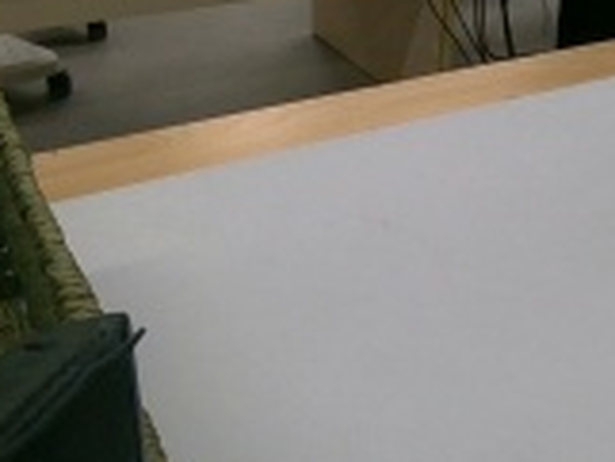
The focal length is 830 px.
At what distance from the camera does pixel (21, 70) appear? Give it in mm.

1862 mm

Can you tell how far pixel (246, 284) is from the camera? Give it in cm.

40.0 cm

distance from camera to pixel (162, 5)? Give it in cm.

153.3 cm

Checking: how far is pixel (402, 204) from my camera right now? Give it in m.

0.459 m

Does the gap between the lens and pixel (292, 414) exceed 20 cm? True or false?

true

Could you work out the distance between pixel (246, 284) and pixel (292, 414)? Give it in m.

0.089 m

